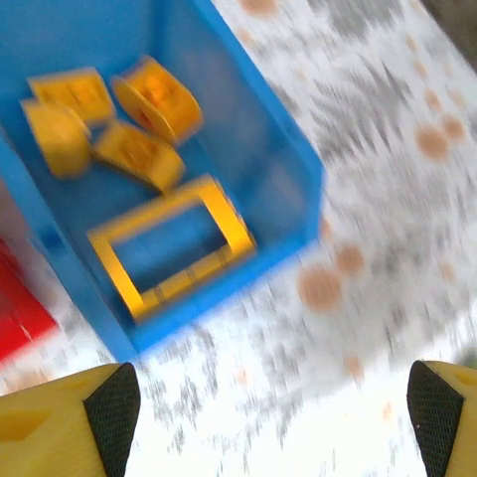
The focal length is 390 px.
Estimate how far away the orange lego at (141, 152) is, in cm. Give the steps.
True size ≈ 3.2 cm
Endpoints: (131, 173), (150, 136)
Apparent size = √((150 - 131)² + (173 - 136)²) = 42 px
Depth = focal length · true size / apparent size = 390 · 3.2 / 42 = 29.7 cm
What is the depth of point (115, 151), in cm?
28.4
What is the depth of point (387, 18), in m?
0.454
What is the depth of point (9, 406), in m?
0.070
